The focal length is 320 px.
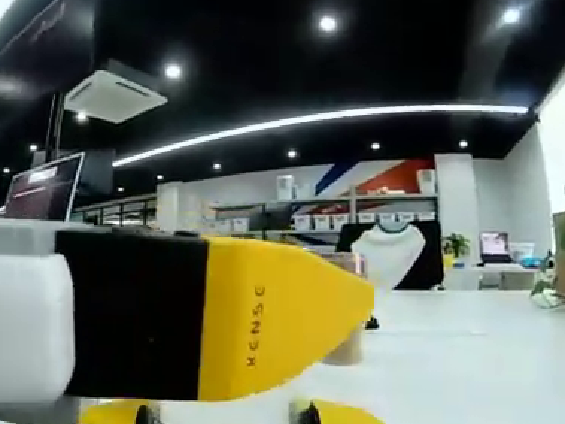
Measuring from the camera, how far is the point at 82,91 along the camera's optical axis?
8.433ft

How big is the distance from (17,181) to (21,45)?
433 millimetres

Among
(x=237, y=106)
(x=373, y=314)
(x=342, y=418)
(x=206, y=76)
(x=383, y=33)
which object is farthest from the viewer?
(x=237, y=106)

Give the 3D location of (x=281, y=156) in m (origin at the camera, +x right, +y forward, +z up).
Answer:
(-0.010, 5.702, 1.023)

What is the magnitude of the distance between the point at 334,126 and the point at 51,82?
4.697 m

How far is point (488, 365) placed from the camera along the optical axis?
27.2cm

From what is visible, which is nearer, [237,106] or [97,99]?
[97,99]

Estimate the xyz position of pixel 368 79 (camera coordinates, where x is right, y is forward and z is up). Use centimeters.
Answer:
(110.4, 354.7, 163.5)

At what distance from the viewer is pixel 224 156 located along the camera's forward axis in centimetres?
567.9

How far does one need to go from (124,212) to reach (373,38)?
4.943 metres

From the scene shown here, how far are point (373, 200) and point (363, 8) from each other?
11.129 feet

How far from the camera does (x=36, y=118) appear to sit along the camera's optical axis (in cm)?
310.4

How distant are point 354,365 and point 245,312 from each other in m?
0.323

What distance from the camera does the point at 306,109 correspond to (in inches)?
169.22

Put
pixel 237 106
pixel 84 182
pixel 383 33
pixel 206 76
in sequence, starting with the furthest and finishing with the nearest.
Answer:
pixel 237 106, pixel 206 76, pixel 383 33, pixel 84 182

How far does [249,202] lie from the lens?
5727 mm

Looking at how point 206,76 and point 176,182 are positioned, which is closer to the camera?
point 206,76

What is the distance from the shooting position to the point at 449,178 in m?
4.746

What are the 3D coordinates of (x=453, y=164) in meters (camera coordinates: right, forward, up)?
(2.933, 4.759, 0.885)

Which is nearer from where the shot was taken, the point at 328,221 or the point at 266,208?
the point at 266,208

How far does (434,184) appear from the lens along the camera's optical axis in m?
4.765

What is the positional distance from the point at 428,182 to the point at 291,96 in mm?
2591

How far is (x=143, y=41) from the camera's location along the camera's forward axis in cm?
248.7
